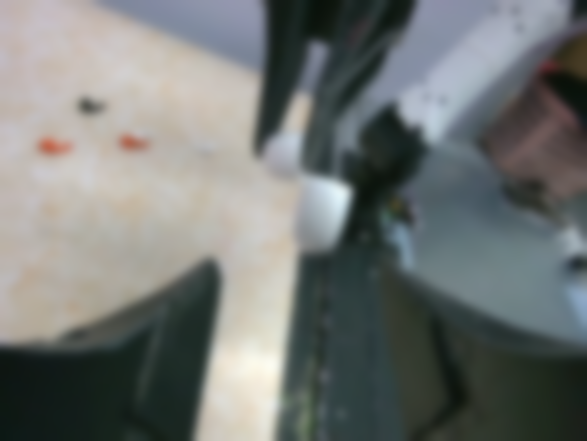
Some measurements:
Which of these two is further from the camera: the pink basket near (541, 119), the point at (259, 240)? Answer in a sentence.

Comparing how far the pink basket near (541, 119) and the point at (259, 240) are from the camera, the farther is the pink basket near (541, 119).

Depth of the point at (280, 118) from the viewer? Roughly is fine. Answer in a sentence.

The point at (280, 118) appears at a camera distance of 6 inches.

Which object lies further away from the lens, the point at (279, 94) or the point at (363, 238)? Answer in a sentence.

Of the pair the point at (279, 94) and the point at (363, 238), the one farther out is the point at (363, 238).

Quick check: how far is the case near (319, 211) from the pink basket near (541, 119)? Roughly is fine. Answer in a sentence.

The actual distance between the case near (319, 211) and the pink basket near (541, 119) is close to 31 inches.

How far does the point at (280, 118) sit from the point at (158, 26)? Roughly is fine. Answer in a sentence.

distance from the point at (158, 26) to the point at (280, 118) is roughly 26 inches

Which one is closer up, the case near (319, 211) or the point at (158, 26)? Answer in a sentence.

For the case near (319, 211) versus the point at (158, 26), closer to the camera is the case near (319, 211).

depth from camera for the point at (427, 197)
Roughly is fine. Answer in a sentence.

In camera coordinates, the point at (427, 197) has a depth of 25 inches.

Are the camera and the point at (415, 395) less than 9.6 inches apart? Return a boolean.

True

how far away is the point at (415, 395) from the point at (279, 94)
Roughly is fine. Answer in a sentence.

The distance separating the point at (279, 94) and the point at (415, 395) is roughly 5 inches.

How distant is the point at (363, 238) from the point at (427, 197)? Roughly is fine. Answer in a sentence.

The Euclidean distance from the point at (427, 197) to the point at (363, 238) measures 8 inches.

